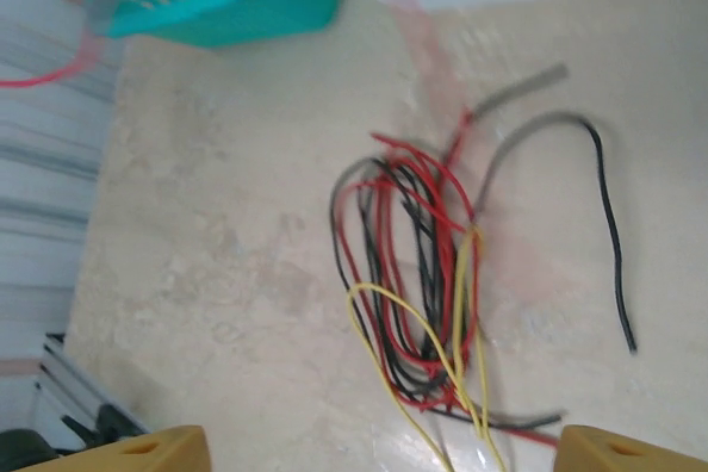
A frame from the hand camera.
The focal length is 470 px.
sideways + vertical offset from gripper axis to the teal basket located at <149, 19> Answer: 7.2 in to the left, 3.5 in up.
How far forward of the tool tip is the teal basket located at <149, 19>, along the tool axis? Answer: 13.5 in.
